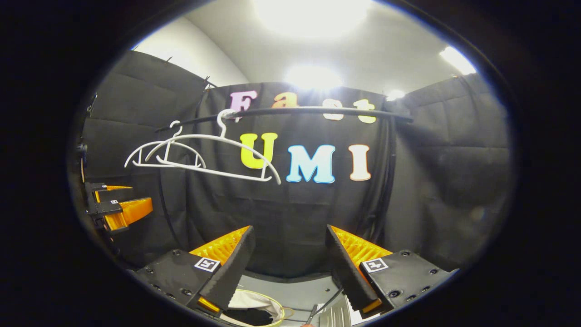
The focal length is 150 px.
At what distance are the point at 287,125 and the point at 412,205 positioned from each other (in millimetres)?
1121

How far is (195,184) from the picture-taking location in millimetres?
977

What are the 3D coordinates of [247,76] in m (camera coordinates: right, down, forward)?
(-0.792, -1.860, 2.053)

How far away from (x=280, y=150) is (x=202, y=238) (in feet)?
3.662

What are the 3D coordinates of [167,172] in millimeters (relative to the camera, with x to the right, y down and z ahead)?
(-998, 49, 848)

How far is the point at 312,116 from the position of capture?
1.081 meters

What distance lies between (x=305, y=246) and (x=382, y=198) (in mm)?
709

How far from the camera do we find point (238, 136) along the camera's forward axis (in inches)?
42.87

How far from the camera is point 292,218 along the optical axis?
3.206 feet

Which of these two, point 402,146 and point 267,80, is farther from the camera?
point 267,80

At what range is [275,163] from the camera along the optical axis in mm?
1049

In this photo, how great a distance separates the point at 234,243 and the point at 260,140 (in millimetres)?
1058

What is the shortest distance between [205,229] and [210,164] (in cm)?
62.9

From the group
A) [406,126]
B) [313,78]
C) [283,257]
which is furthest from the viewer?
[313,78]

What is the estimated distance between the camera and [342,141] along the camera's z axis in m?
1.030

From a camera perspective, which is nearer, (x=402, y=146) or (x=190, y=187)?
(x=402, y=146)

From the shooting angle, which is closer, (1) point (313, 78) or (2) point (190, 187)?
(2) point (190, 187)

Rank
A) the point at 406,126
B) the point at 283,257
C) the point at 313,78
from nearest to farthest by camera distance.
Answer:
1. the point at 406,126
2. the point at 283,257
3. the point at 313,78

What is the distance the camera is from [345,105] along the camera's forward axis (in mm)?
1078

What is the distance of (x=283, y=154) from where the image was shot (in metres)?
1.057

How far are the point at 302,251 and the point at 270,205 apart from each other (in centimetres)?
50.1

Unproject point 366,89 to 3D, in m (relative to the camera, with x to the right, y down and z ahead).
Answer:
(1.496, -1.745, 2.205)

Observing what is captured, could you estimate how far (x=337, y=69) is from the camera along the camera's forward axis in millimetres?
1821
